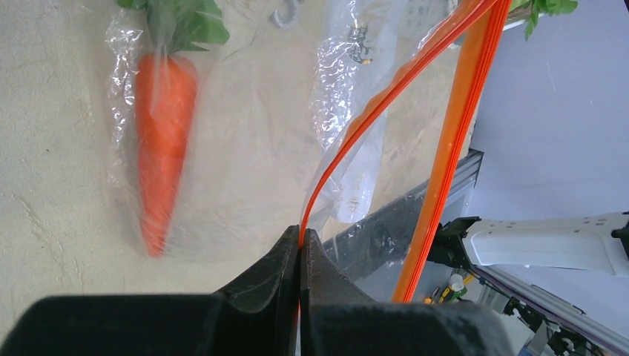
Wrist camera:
Prompt: Find the distance between the spot at pixel [573, 147] and the camera. Report lengths in m.
Response: 0.616 meters

Prompt: Is the spot at pixel [266, 231] farther from the camera than the spot at pixel [154, 165], or is it the other way around?
Response: the spot at pixel [266, 231]

Prompt: From this vantage point, how far off is the orange carrot at [162, 142]? Report lengths in m.
Response: 0.268 meters

Prompt: Q: distance between the spot at pixel [154, 165] and the orange carrot at [162, 142]? Report lengths in m.
Response: 0.024 meters

Prompt: what is distance between the spot at pixel [573, 147] and the spot at pixel [557, 296]
Report lengths in m.
Response: 0.375 meters

